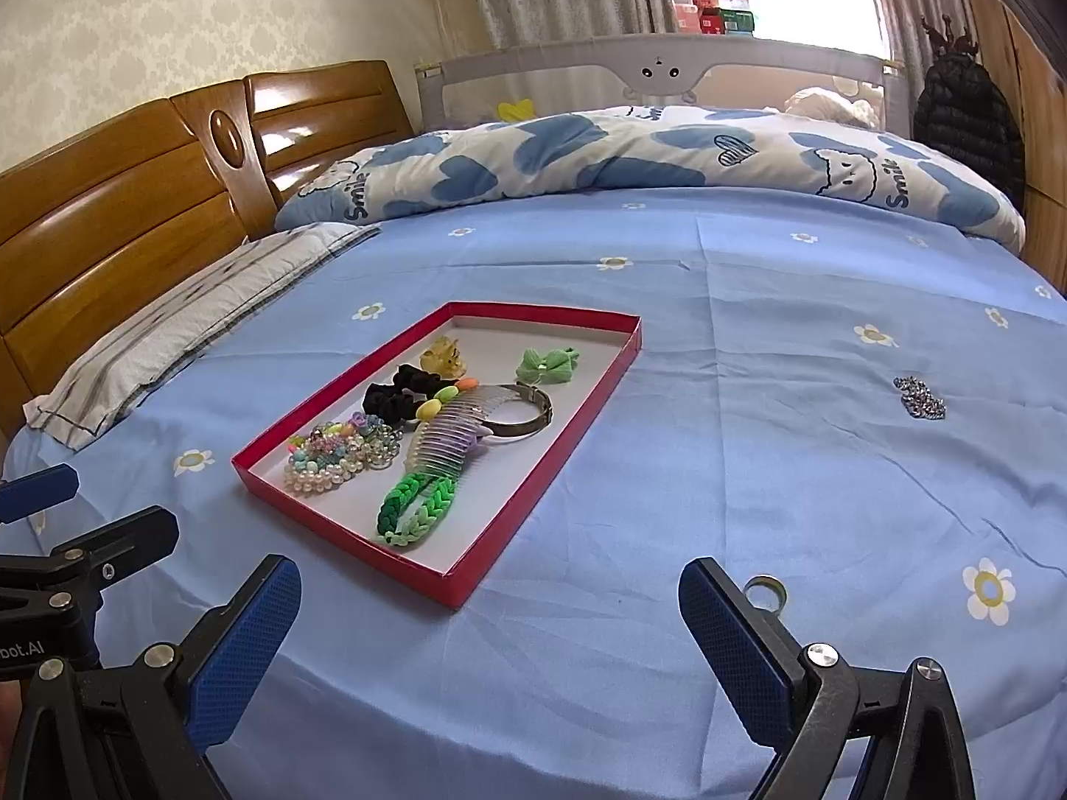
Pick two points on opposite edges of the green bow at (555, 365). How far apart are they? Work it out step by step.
Real size: about 4.7 cm
Endpoints: (518, 367), (576, 365)
Apparent size = sqrt((576 - 518)^2 + (367 - 365)^2) = 58 px
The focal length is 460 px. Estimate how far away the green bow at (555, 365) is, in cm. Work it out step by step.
Depth = focal length * real size / apparent size = 460 * 4.7 / 58 = 37.3 cm
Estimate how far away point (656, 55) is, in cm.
108.6
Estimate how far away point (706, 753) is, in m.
0.124
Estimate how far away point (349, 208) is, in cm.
96.1
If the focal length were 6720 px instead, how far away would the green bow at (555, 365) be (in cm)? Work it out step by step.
Depth = focal length * real size / apparent size = 6720 * 4.7 / 58 = 544.6 cm
